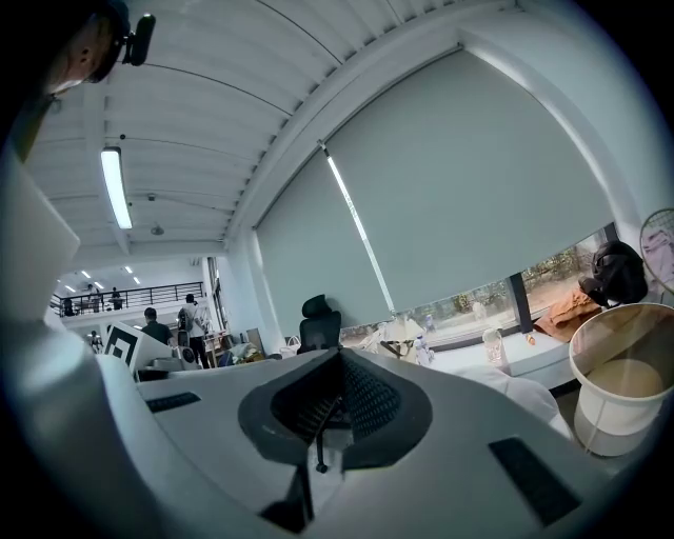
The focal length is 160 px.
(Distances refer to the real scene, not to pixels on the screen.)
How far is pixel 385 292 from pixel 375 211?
0.63m

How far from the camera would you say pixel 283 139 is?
1371 millimetres

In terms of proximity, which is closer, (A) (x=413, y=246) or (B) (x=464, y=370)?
(B) (x=464, y=370)

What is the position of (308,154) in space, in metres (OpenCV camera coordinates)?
(-0.350, -1.305, 1.521)

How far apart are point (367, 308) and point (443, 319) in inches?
29.93

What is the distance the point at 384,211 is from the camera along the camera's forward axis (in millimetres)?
1119

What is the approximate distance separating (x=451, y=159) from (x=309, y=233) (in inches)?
55.04

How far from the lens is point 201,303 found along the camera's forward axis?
4.96 m

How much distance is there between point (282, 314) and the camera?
81.42 inches

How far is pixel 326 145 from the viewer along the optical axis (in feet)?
4.60

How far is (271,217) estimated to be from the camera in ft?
6.96

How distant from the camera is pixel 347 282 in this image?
1381 millimetres

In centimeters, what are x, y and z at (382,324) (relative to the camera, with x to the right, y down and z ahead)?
(46.1, 57.4, 160.2)

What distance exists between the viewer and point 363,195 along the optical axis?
1214mm

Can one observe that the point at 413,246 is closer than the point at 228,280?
Yes

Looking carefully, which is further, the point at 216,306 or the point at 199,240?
the point at 216,306

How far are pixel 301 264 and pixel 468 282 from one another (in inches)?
60.20
